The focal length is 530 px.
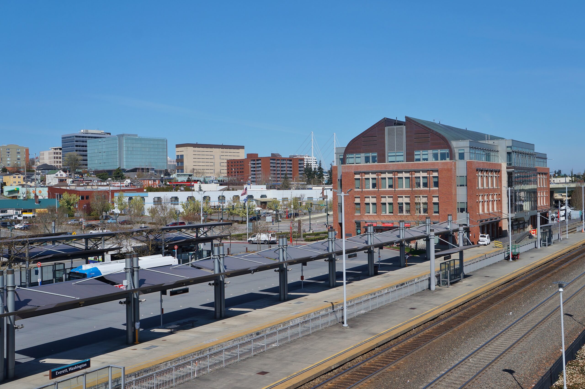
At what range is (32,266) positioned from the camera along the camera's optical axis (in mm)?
56750

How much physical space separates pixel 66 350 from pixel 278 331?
10.8 meters

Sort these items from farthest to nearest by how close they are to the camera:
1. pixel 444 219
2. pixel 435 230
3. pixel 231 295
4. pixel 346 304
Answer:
pixel 444 219, pixel 435 230, pixel 231 295, pixel 346 304

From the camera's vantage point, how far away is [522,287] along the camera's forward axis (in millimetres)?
43156

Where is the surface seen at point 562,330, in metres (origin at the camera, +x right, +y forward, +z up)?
(10.54, 20.67, -5.30)

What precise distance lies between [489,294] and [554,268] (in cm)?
1819

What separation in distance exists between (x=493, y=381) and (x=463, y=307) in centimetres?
1549

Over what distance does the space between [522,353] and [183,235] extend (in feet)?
142

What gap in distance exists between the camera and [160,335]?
2862cm

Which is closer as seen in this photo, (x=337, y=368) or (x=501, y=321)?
(x=337, y=368)

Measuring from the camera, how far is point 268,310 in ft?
114

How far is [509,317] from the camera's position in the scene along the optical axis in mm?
32281

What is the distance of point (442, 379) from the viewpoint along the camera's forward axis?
69.6 ft

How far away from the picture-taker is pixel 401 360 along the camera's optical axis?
78.0ft

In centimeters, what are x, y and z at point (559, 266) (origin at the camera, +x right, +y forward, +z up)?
(2786, 5544, -752)

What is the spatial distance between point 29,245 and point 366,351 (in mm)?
39148

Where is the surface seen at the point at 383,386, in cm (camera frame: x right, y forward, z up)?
(353, 2056, -742)

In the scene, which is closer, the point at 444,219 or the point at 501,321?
the point at 501,321

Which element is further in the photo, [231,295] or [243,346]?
[231,295]

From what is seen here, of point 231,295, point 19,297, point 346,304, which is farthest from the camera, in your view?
point 231,295

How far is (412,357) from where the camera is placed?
24219mm

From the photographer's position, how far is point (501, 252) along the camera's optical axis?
201 ft

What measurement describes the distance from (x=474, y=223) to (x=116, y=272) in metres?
59.2
